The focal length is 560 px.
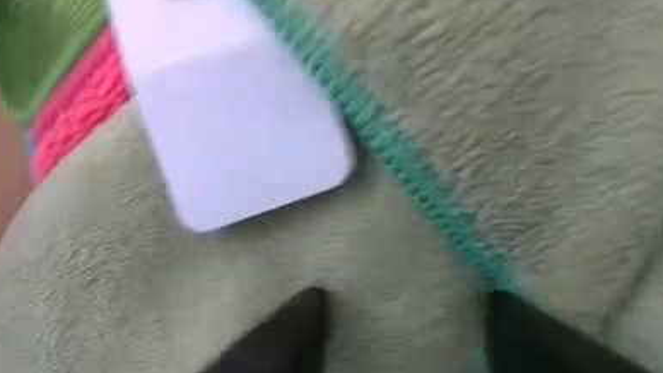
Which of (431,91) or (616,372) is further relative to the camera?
(431,91)

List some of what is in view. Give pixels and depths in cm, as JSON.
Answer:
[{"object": "white tag", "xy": [229, 100], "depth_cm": 10.5}]

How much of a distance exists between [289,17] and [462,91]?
34mm

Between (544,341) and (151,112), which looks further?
(151,112)

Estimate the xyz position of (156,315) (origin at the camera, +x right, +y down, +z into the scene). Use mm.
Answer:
(-39, 29, 122)

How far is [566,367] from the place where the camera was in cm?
7.0

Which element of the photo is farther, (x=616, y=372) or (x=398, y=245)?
(x=398, y=245)

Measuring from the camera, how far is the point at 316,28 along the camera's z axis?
0.100 meters

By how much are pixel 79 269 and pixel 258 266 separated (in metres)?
0.039

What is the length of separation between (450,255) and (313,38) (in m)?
0.049

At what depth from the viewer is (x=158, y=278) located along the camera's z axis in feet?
0.399

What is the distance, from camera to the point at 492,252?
0.106 meters

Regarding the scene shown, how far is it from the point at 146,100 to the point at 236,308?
46 mm

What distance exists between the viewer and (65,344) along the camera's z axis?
12.4 cm

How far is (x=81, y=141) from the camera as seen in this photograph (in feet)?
0.404

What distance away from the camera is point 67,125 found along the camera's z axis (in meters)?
0.127

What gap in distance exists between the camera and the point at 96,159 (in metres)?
0.119

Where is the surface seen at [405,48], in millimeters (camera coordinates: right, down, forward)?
(13, -24, 100)
